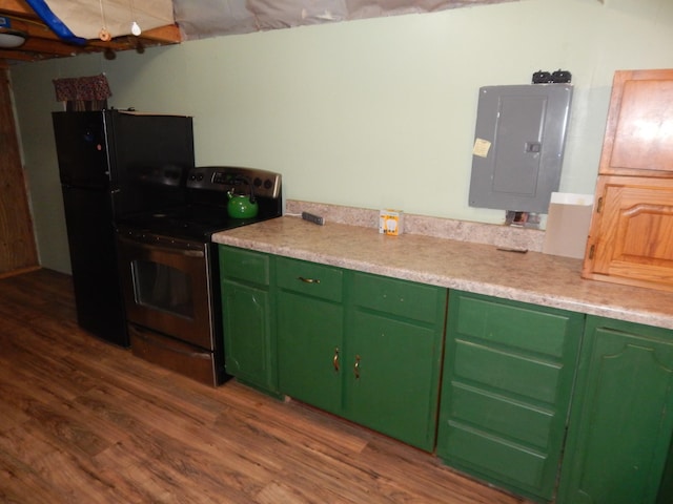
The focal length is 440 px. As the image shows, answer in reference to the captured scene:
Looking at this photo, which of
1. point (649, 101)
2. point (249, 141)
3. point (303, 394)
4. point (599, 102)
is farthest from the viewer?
point (249, 141)

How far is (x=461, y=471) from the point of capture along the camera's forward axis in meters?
1.92

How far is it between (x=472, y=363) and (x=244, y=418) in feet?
4.05

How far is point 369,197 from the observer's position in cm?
251

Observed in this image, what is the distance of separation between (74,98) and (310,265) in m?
3.09

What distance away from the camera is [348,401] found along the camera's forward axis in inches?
82.5

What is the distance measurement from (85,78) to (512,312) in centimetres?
380

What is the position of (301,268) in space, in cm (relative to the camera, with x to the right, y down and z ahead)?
(-17, 8, 206)

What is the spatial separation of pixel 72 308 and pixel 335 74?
2.91 meters

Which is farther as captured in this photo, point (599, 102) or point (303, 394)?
point (303, 394)

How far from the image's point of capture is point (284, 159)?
278 centimetres

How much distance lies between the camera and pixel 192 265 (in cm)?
235

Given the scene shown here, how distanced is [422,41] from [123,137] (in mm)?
1836

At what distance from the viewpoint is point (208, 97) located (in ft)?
9.91

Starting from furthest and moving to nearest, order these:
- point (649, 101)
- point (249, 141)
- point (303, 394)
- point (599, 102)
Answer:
point (249, 141)
point (303, 394)
point (599, 102)
point (649, 101)

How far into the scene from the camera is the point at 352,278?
192 centimetres

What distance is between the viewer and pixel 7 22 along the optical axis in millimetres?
2562

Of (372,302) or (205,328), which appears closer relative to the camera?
(372,302)

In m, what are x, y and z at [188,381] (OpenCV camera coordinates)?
(-0.88, 0.77, 2.60)

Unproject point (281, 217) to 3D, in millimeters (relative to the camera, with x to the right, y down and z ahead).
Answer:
(-349, -216, 2764)

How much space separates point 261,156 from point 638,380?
2324 millimetres

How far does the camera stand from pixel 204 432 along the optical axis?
2.17 meters

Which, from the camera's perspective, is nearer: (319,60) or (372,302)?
(372,302)
